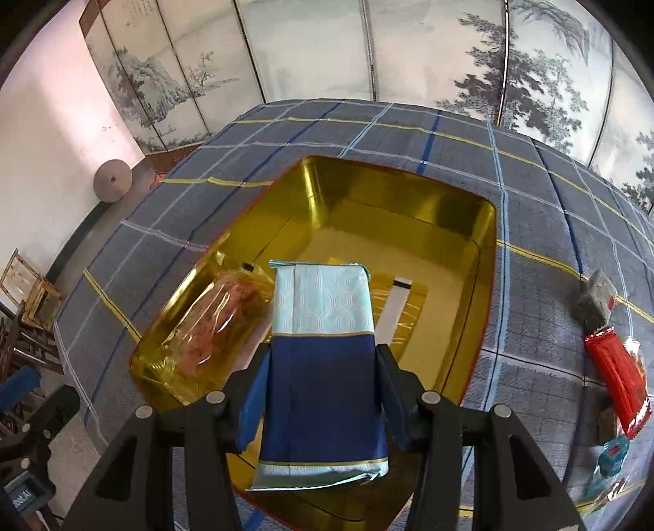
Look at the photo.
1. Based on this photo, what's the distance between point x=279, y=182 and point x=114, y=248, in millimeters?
298
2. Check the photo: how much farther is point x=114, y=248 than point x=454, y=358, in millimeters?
141
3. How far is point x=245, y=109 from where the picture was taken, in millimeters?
986
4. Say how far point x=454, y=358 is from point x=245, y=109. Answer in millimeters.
1327
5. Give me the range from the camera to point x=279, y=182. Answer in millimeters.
199
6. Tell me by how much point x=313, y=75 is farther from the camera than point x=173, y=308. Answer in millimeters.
613
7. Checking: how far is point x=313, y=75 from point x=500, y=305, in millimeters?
1064
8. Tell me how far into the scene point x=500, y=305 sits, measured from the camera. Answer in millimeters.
157
